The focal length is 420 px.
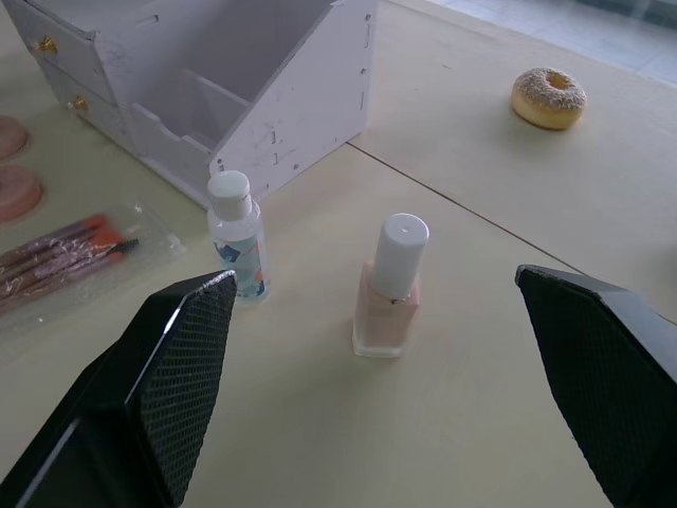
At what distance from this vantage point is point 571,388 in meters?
0.078

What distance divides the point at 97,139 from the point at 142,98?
0.343 feet

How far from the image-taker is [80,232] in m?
0.342

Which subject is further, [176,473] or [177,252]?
[177,252]

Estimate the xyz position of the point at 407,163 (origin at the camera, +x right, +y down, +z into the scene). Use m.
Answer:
(0.070, -0.088, 0.424)

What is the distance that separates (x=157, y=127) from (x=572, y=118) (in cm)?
41.8

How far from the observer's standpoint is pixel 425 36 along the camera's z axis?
0.616m

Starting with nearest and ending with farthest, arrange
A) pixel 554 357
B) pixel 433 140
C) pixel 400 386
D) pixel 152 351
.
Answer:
pixel 152 351 → pixel 554 357 → pixel 400 386 → pixel 433 140

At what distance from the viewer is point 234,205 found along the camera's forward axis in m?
0.231

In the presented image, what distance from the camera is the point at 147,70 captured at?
355mm

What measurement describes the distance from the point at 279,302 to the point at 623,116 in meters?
0.479

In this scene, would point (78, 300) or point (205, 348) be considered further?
point (78, 300)

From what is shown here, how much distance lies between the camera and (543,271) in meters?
0.094

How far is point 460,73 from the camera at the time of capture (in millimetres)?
551

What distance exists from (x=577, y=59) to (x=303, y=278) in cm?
53.0

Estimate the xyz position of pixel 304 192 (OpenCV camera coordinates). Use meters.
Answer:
(-0.033, -0.054, 0.389)

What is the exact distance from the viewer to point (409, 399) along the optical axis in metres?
0.268

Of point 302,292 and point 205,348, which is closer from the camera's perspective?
point 205,348

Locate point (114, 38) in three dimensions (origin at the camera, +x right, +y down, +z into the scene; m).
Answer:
(-0.178, -0.167, 0.325)

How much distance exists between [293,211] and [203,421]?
0.303m

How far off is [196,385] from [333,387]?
0.682 ft

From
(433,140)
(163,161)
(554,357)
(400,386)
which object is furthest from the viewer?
(433,140)

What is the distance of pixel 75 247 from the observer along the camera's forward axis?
33.2 centimetres
